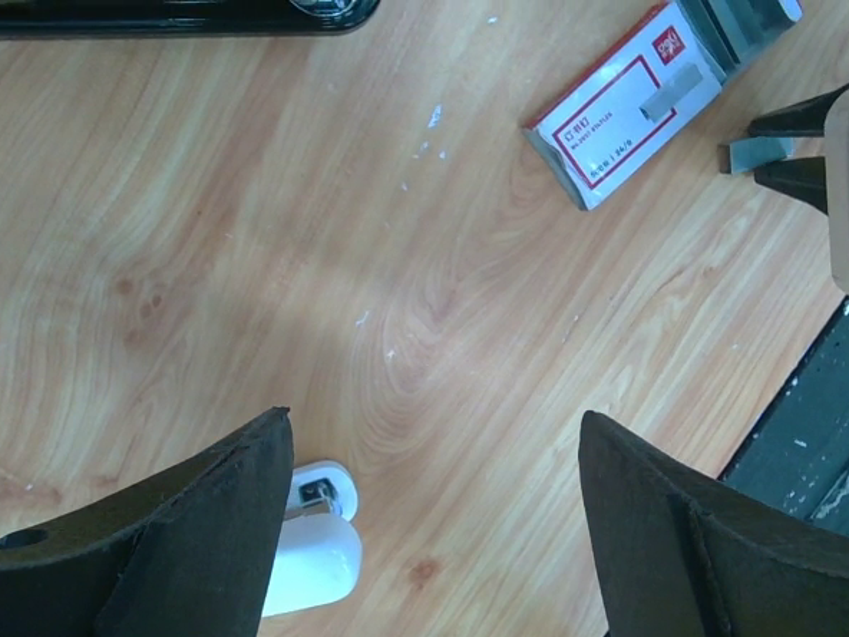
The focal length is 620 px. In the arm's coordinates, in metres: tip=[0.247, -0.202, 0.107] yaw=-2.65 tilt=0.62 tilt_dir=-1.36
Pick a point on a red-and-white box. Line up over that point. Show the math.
Red-and-white box: at (650, 85)
Where the gripper would land: (385, 319)
Offset right in the picture ≈ 0.096 m
Offset up in the picture ≈ 0.088 m
Picture right, in the arm's axes = (cos(yaw), sin(yaw)) = (cos(-2.65), sin(-2.65)) = (-0.882, -0.472)
Picture up, in the arm's axes = (-sin(yaw), cos(yaw)) = (0.472, -0.882)
Move = offset right * picture right + offset up * picture up = 0.096 * (-0.882, -0.472) + 0.088 * (0.472, -0.882) = (-0.043, -0.123) m
Target = tip + move = (0.247, -0.202) + (-0.043, -0.123) = (0.204, -0.325) m
Length of the move = sqrt((-0.043)^2 + (-0.123)^2) = 0.130 m
Lined up before moving (within 0.02 m)? 0.130 >= 0.02, so no
